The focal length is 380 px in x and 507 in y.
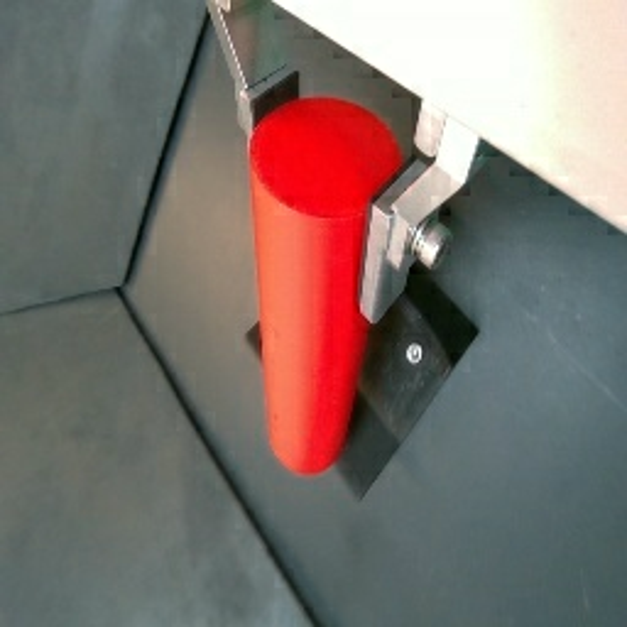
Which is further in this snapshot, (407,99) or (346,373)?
(407,99)

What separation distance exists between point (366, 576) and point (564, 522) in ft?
0.467

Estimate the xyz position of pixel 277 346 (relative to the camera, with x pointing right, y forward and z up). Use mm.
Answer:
(-12, 161, -10)

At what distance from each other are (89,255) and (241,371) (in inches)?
7.88

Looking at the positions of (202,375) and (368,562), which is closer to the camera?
(368,562)

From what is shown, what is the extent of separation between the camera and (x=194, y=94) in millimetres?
340

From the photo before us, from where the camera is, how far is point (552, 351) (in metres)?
0.214

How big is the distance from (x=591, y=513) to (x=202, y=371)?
1.012ft

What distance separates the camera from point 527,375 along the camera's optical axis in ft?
0.730

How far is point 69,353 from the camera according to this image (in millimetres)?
407

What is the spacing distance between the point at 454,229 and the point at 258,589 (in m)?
0.269

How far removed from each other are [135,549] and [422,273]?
0.992ft

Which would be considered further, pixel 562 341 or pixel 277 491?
pixel 277 491

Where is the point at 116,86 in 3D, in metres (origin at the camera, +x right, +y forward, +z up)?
(-0.168, 0.335, 0.150)

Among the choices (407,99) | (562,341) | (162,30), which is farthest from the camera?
(162,30)

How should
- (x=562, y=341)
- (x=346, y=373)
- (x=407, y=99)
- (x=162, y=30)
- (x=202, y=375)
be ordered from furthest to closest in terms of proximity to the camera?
1. (x=202, y=375)
2. (x=162, y=30)
3. (x=407, y=99)
4. (x=562, y=341)
5. (x=346, y=373)

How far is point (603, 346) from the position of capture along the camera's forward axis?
202mm

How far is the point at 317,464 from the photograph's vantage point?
22.3 cm

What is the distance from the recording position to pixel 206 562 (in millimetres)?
333

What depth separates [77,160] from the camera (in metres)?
0.360

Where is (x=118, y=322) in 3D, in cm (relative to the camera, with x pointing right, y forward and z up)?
(-20.6, 41.7, -0.7)

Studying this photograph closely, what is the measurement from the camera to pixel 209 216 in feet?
1.135

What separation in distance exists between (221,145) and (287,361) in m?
0.218
